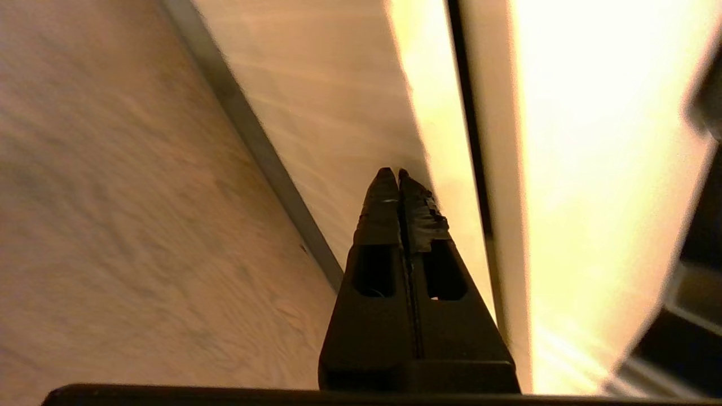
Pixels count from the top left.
Q: Depth reading at the point at (119,35)? Roughly is fine.
A: Around 375 mm.
Q: The point at (646,385) — depth? Roughly is fine.
A: Approximately 659 mm.
Q: Tell me the distance from the viewpoint to the point at (59,111). Roughly is fine.
A: I'd estimate 365 mm.
Q: Estimate the real-world distance between the point at (182,207) and the point at (59,111). Roughly is fine.
A: Best guess: 162 mm.
Q: Which is nearer to us in this shot, the point at (213,236) or the point at (32,285)?
A: The point at (32,285) is closer to the camera.
Q: Estimate how far from the lens the point at (146,157) is. Roughly is fine.
A: 425 mm or so.
